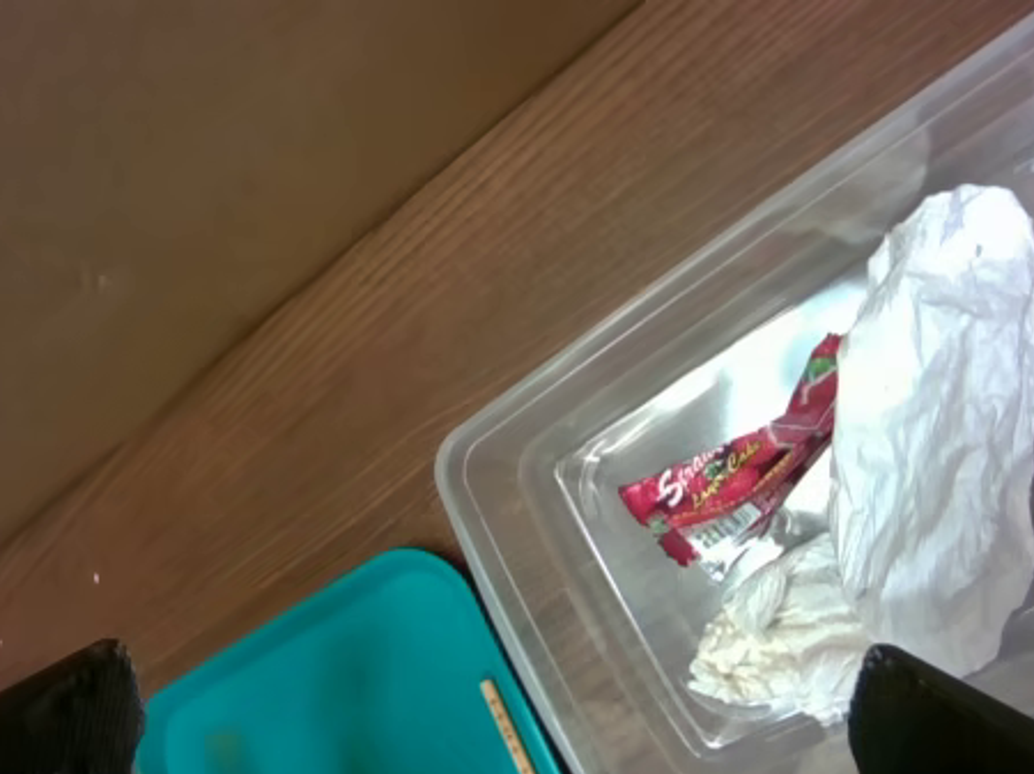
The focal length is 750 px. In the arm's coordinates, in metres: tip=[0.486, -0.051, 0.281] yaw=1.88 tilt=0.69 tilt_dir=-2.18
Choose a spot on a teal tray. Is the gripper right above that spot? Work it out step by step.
Teal tray: pixel (327, 726)
Spot straight below the gripper: (765, 539)
Error right in the picture ≈ -0.260 m
Error up in the picture ≈ -0.125 m
Picture right, in the arm's axes = (cos(yaw), sin(yaw)) = (cos(1.88), sin(1.88)) = (-0.304, 0.953)
Picture up, in the arm's axes = (-sin(yaw), cos(yaw)) = (-0.953, -0.304)
Move = error right × picture right + error up × picture up = -0.260 × (-0.304, 0.953) + (-0.125) × (-0.953, -0.304) = (0.198, -0.210) m
Goal = tip + move = (0.486, -0.051) + (0.198, -0.210) = (0.684, -0.261) m
Length of the move = √(0.198² + (-0.210)²) = 0.289 m
Lined up (within 0.02 m)? 0.289 ≥ 0.02, so no
